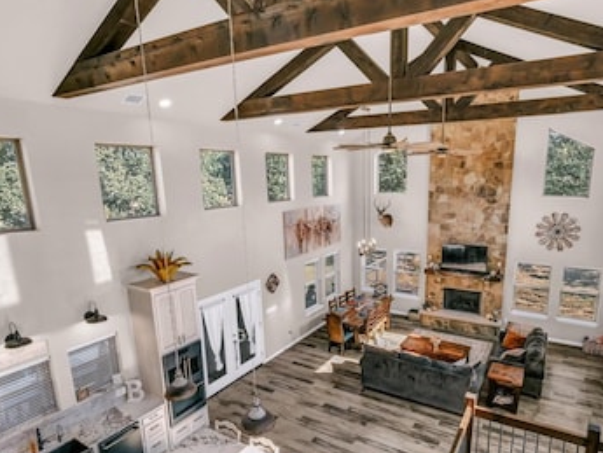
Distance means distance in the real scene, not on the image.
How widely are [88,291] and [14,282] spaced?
0.85 m

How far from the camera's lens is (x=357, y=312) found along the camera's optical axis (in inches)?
377

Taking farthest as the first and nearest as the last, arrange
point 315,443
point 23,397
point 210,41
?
point 315,443 > point 23,397 > point 210,41

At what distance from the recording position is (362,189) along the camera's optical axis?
11.4 meters

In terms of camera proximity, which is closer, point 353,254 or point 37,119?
point 37,119

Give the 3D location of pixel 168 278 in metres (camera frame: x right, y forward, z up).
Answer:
(-1.91, 6.01, -0.81)

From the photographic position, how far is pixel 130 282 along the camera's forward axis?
6.00 m

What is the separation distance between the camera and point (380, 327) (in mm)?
9394

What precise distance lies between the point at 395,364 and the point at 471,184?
17.0ft

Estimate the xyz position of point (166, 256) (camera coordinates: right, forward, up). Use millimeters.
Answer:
(-2027, 6340, -499)

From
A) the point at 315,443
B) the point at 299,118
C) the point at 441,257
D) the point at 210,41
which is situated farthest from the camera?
the point at 441,257

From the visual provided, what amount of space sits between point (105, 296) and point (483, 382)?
6547 millimetres

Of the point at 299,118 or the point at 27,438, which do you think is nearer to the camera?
the point at 27,438

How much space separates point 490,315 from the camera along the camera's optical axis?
9.69 metres

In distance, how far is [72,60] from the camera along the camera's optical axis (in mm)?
4456

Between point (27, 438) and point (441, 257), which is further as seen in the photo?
point (441, 257)

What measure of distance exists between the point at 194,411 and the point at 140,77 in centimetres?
493

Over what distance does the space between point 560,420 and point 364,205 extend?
6925mm

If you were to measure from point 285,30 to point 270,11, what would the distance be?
0.19 metres

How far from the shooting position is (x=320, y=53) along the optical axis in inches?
218

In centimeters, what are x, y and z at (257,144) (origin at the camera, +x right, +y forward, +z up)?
(-81, 825, 158)

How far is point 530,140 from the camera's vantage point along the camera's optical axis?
29.6ft

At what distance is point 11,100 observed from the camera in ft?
15.9
